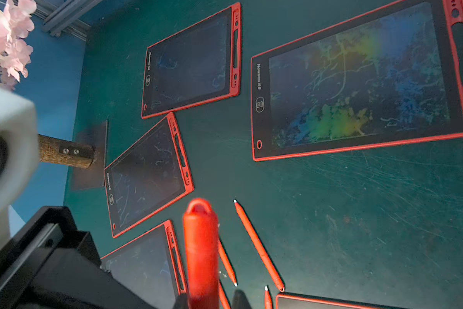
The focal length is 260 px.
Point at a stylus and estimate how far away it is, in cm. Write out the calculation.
Position in the image: (200, 266)
Opposite edges: (187, 280), (218, 278)
Apparent size = √((218 - 187)² + (280 - 278)²) = 31 px
Real size ≈ 1.0 cm
Depth = focal length × real size / apparent size = 260 × 1.0 / 31 = 8.4 cm
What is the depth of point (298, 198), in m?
0.311
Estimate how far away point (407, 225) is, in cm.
24.6
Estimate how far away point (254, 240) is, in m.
0.333
